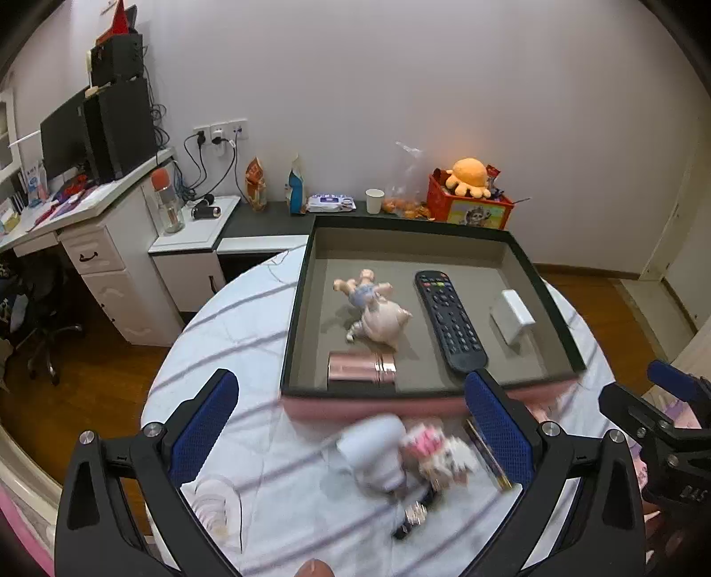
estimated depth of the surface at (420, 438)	0.161 m
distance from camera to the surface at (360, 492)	0.170 m
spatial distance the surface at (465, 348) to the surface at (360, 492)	0.163 m
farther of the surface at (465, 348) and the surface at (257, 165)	the surface at (257, 165)
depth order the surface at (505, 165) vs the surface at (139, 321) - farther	the surface at (505, 165)
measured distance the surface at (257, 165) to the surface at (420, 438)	1.112 m
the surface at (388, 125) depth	0.929 m
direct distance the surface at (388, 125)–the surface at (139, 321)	1.292 m
